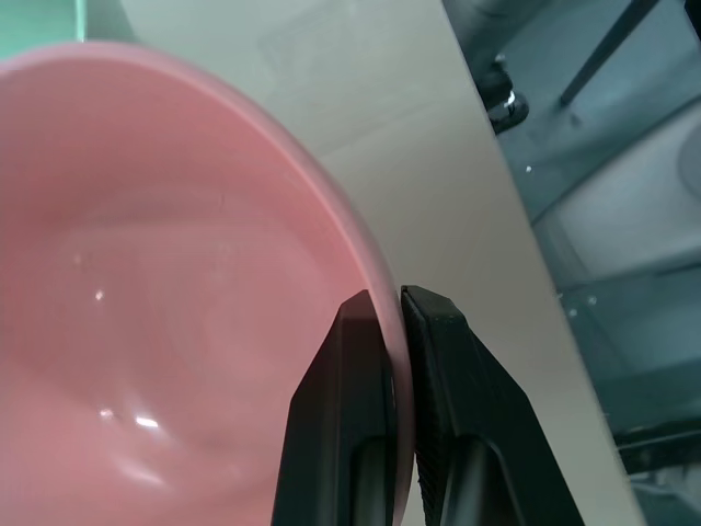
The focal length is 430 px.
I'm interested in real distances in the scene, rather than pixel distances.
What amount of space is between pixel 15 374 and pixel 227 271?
0.082 m

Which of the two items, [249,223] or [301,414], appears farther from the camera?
[249,223]

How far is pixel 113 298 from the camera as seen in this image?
0.140 m

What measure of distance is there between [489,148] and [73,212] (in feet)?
0.441

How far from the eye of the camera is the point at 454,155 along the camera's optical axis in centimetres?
15.5

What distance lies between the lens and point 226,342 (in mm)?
133

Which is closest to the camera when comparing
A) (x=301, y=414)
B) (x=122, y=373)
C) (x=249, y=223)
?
(x=301, y=414)

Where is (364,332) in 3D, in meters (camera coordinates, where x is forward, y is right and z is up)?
(0.071, 0.002, -0.011)

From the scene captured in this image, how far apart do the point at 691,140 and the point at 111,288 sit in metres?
0.316

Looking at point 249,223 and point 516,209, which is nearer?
point 249,223

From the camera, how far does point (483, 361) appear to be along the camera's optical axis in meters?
0.067

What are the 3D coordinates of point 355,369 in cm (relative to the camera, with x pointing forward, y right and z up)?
(6.5, 0.1, -1.6)

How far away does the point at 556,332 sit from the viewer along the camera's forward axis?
14.3cm

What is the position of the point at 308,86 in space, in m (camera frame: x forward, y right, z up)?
(0.169, -0.017, 0.070)

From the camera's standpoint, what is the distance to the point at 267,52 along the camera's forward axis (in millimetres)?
174

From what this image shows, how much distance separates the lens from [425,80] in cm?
15.7

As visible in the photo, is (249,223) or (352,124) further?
(352,124)

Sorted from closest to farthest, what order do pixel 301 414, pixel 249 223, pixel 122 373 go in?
1. pixel 301 414
2. pixel 249 223
3. pixel 122 373

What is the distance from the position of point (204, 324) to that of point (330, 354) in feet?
0.255

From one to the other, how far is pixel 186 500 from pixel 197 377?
0.038 metres

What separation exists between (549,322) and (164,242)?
0.125 meters

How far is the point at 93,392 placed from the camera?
14.4 centimetres

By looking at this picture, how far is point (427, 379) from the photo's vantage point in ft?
0.217
